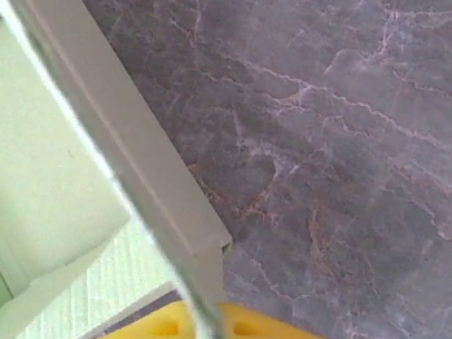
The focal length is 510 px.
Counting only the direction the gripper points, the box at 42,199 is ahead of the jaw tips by 122 millimeters.
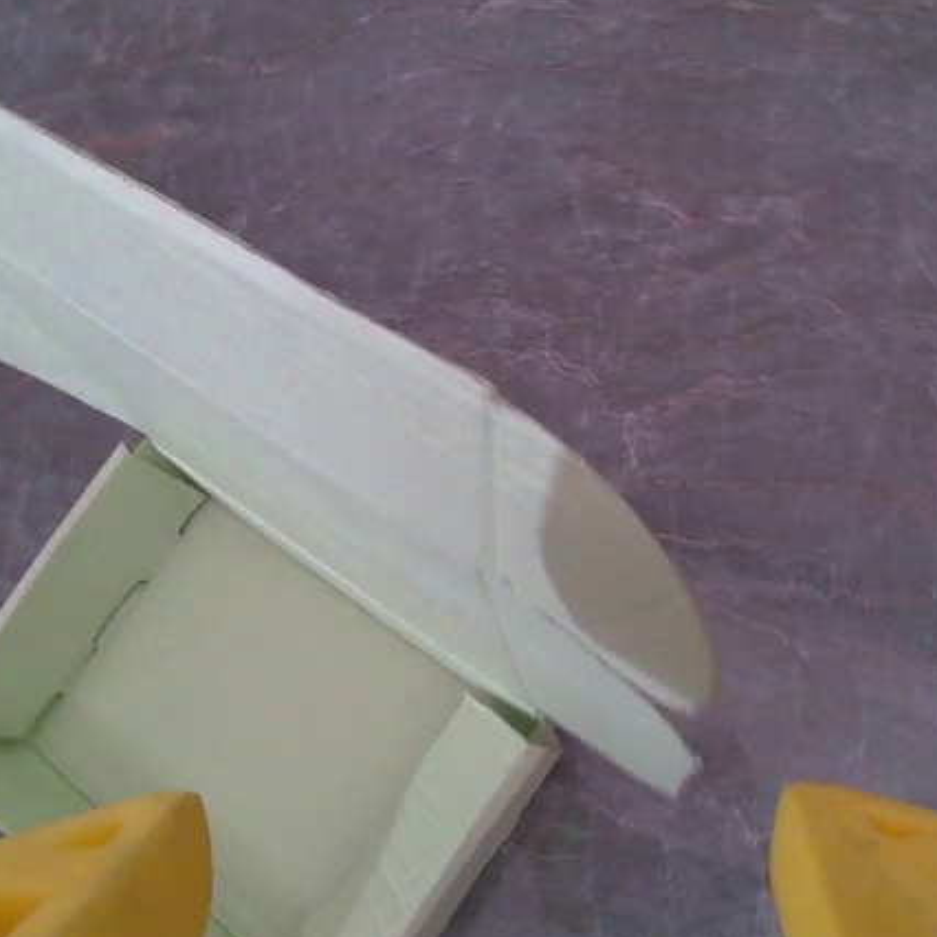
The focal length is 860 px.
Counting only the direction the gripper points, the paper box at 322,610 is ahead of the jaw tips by 160 millimeters.
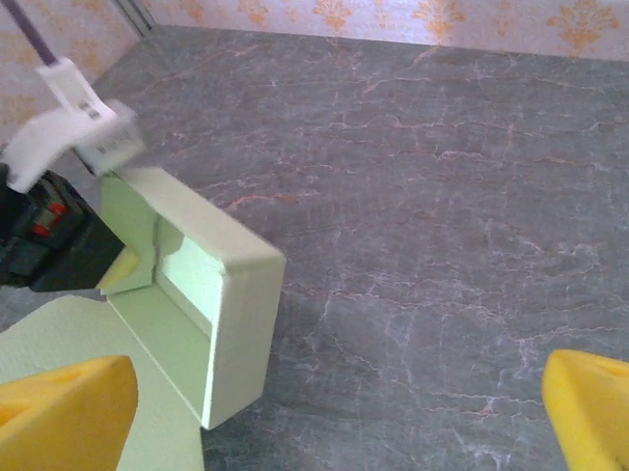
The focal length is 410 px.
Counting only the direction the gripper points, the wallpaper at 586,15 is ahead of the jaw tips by 343 millimeters.
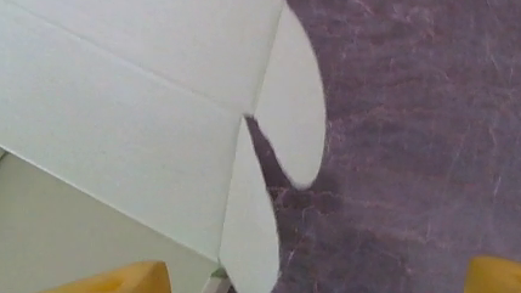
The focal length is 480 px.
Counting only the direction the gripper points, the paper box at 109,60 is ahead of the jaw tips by 67 millimeters.
